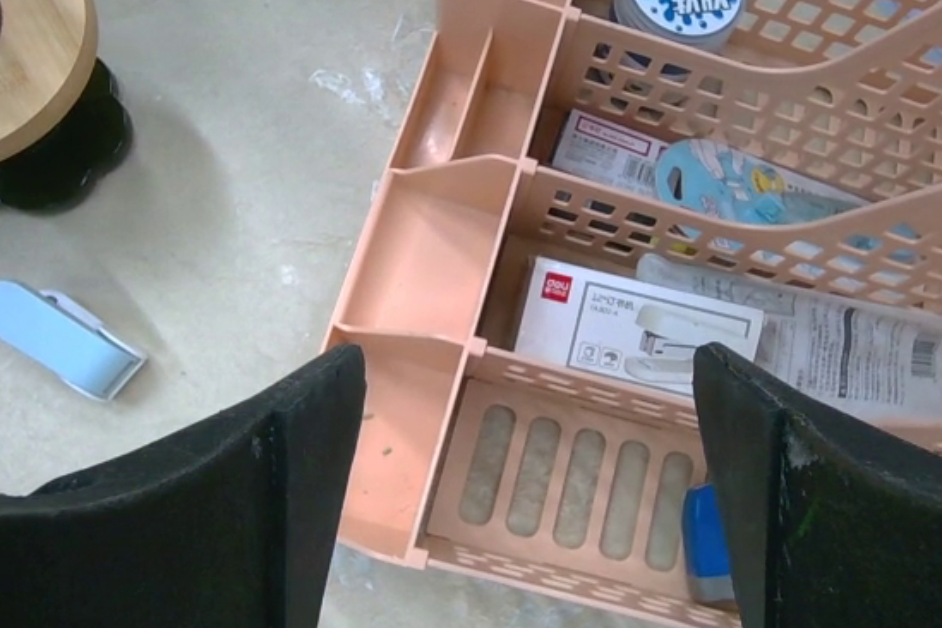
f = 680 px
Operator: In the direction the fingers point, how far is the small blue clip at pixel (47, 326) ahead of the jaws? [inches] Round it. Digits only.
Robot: 3
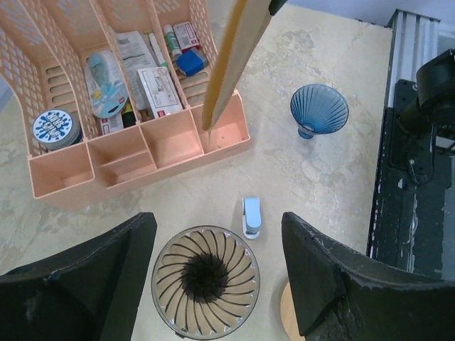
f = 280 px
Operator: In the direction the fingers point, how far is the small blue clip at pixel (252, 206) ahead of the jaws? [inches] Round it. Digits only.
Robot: 7
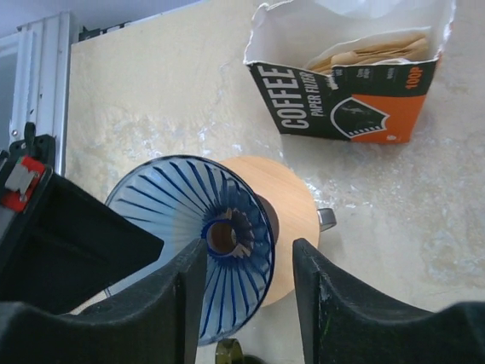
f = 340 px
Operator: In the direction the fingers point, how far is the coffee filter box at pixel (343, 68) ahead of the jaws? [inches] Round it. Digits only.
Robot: 5
